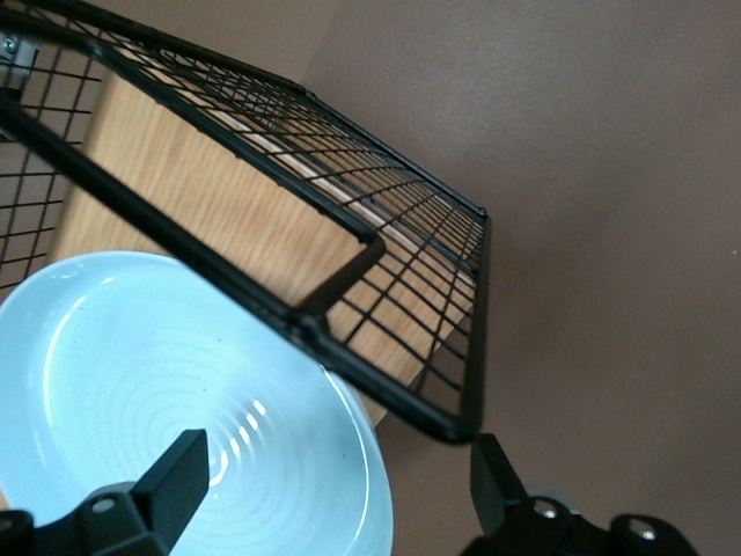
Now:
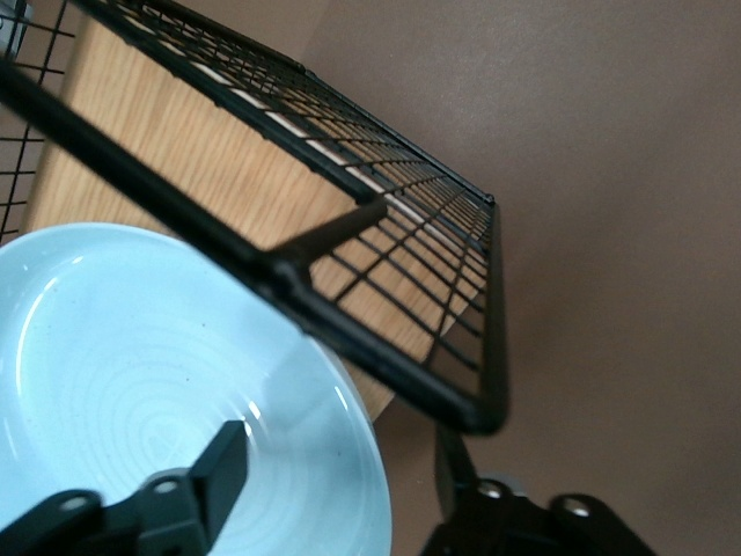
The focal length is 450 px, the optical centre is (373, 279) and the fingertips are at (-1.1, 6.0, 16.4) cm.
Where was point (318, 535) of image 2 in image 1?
[325, 531]
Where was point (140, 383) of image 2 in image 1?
[160, 395]
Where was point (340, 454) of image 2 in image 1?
[345, 456]
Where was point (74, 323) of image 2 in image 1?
[98, 340]
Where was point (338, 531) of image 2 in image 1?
[343, 527]
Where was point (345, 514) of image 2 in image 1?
[350, 512]
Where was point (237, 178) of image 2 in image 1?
[249, 208]
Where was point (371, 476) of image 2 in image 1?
[373, 477]
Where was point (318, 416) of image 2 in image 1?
[325, 421]
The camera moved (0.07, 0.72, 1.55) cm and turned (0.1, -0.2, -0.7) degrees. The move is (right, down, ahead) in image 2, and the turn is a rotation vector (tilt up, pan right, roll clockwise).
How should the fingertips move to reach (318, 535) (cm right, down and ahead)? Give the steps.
Match in image 1: (325, 531)
Lens distortion: small
With the camera's turn undone = (325, 531) rotated by (-0.1, 0.2, 0.7) degrees = (323, 531)
Shift in x = 323 - 318 = 5 px, too small to triangulate
Depth ≈ 16.5 cm
Right of the camera = (x - centre x) · depth / focal length = (318 - 373) · 16.5 / 450 = -2.0 cm
Down from the camera = (y - centre y) · depth / focal length = (535 - 279) · 16.5 / 450 = 9.4 cm
From the fingertips = (right, down, depth) - fingertips = (-2.0, 9.4, 16.5) - (-1.1, 6.0, 16.4) = (-0.9, 3.4, 0.1) cm
Would the fingertips close on that exact spot? no
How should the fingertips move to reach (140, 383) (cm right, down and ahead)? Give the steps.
Match in image 1: (160, 395)
Lens distortion: small
With the camera's turn undone = (160, 395) rotated by (-0.1, 0.2, 0.7) degrees = (160, 393)
Shift in x = 160 - 140 = 20 px
Pixels from centre = 160 - 373 = -213 px
Depth = (focal length · move right - pixels from centre · move ahead) / shift = (450 · 0.07 - (-213) · 1.55) / 20 = (31.5 - (-330.15)) / 20 = 361.65 / 20 = 18.1 cm
Right of the camera = (x - centre x) · depth / focal length = (140 - 373) · 18.1 / 450 = -9.4 cm
Down from the camera = (y - centre y) · depth / focal length = (383 - 279) · 18.1 / 450 = 4.2 cm
From the fingertips = (right, down, depth) - fingertips = (-9.4, 4.2, 18.1) - (-1.1, 6.0, 16.4) = (-8.3, -1.8, 1.7) cm
Would the fingertips close on that exact spot? no
